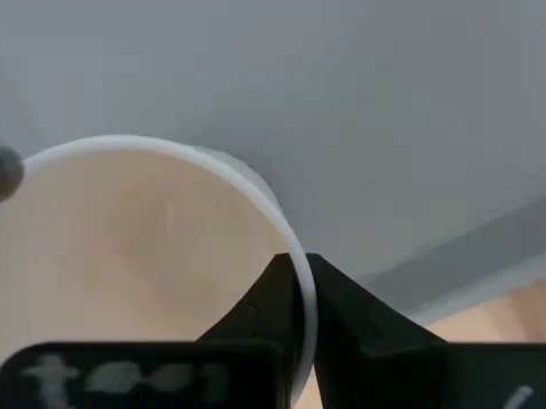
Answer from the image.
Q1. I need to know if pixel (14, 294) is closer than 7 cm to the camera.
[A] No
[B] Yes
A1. A

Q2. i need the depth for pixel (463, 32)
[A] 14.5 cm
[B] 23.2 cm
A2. A

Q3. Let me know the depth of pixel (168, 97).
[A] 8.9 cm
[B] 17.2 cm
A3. B

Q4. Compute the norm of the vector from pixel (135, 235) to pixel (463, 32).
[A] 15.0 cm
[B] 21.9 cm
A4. A

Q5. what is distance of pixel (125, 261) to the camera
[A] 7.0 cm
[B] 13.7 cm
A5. B

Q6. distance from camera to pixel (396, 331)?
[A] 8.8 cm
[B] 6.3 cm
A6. B

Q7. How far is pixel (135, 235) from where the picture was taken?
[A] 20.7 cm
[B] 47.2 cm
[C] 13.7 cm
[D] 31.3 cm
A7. C

